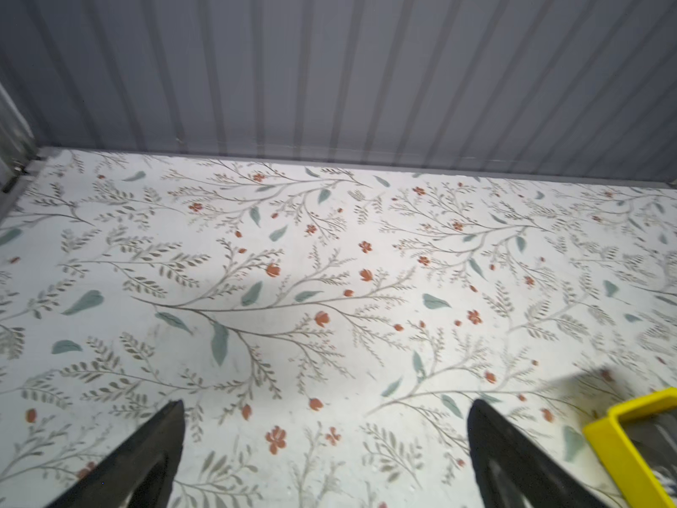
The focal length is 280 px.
What's the as-the-crow-flies distance from the surface at (433,178) to the surface at (596,81)? Give it in millimeters. A rough figure will do. Answer: Close to 263 mm.
Which lies at a shorter distance from the camera: the surface at (595,319) or the surface at (433,178)? Answer: The nearer one is the surface at (595,319).
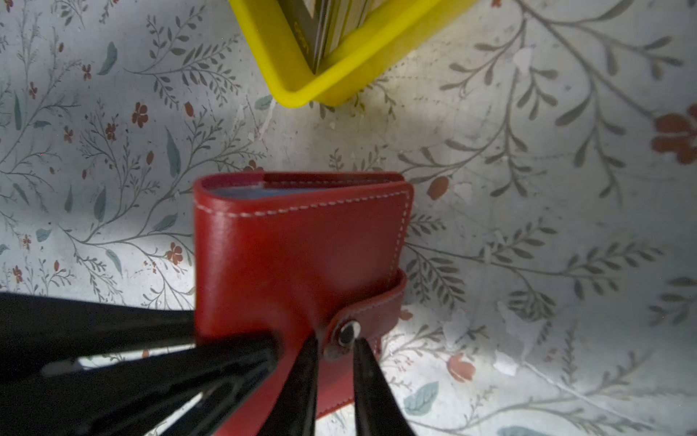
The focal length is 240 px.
What's the as-the-crow-flies distance from the surface at (260,374) to the surface at (438,407)? Give it in millimeters. A rough figure will do. Answer: Close to 93 mm.
Which lies at a shorter distance from the camera: the surface at (244,287) or the surface at (586,65)? Answer: The nearer one is the surface at (244,287).
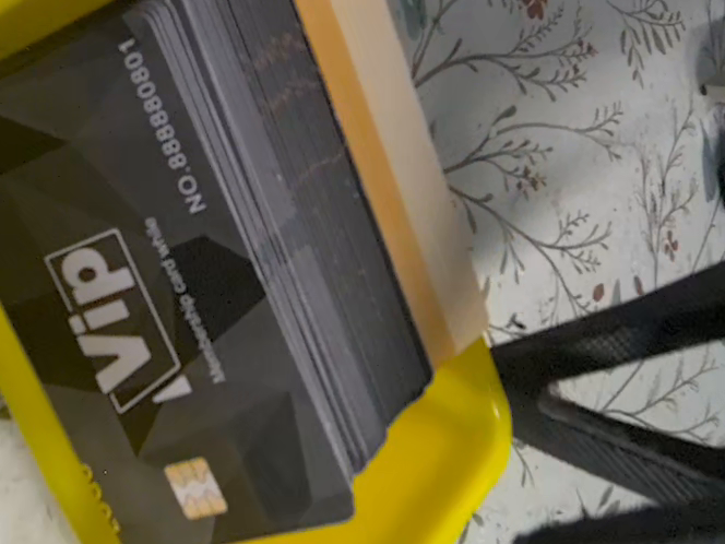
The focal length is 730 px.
What's the as-the-crow-flies distance from the surface at (425,14) to the surface at (520,234)? Give it in millimeters. A rough figure will do. Answer: Close to 77 mm.
Which lies at a shorter distance from the camera: the surface at (357,196) or the surface at (140,219)? Answer: The nearer one is the surface at (140,219).
